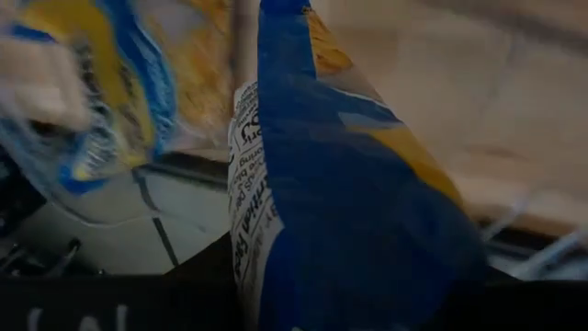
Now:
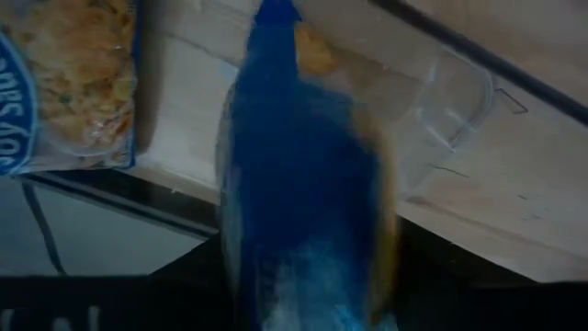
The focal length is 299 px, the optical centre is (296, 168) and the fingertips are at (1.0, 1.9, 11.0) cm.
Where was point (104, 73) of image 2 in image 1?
[212, 77]
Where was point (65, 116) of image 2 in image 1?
[191, 108]
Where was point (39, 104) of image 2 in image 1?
[178, 102]
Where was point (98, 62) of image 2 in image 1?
[209, 69]
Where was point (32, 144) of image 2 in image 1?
[175, 130]
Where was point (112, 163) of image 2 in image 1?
[216, 142]
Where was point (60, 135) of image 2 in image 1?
[188, 122]
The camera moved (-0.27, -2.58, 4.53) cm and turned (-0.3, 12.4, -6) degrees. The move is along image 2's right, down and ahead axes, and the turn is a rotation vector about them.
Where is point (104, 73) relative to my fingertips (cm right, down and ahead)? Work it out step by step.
Same point in image 1: (212, 77)
Lens distortion: small
Corrected for the turn = (212, 77) rotated by (0.3, -12.4, 6) degrees = (148, 55)
Shift in x = 148 - 104 = 44 px
Pixels from centre = 148 - 296 = -148 px
Depth = (focal length × move right - pixels from centre × move ahead) / shift = (299 × (-0.27) - (-148) × 4.53) / 44 = (-80.73 - (-670.44)) / 44 = 589.71 / 44 = 13.4 cm
Right of the camera = (x - centre x) × depth / focal length = (104 - 296) × 13.4 / 299 = -8.6 cm
Down from the camera = (y - centre y) × depth / focal length = (73 - 168) × 13.4 / 299 = -4.3 cm
From the fingertips = (right, down, depth) - fingertips = (-8.6, -4.3, 13.4) - (1.0, 1.9, 11.0) = (-9.6, -6.2, 2.4) cm
Is that point where the fingertips would close? no
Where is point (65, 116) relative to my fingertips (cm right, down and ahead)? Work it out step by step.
Same point in image 1: (191, 108)
Lens distortion: small
Corrected for the turn = (191, 108) rotated by (0.3, -12.4, 6) degrees = (119, 84)
Shift in x = 119 - 65 = 54 px
Pixels from centre = 119 - 296 = -177 px
Depth = (focal length × move right - pixels from centre × move ahead) / shift = (299 × (-0.27) - (-177) × 4.53) / 54 = (-80.73 - (-801.81)) / 54 = 721.08 / 54 = 13.4 cm
Right of the camera ≈ -10.5 cm
Down from the camera ≈ -2.4 cm
From the fingertips = (right, down, depth) - fingertips = (-10.5, -2.4, 13.4) - (1.0, 1.9, 11.0) = (-11.5, -4.3, 2.4) cm
Is that point where the fingertips would close? no
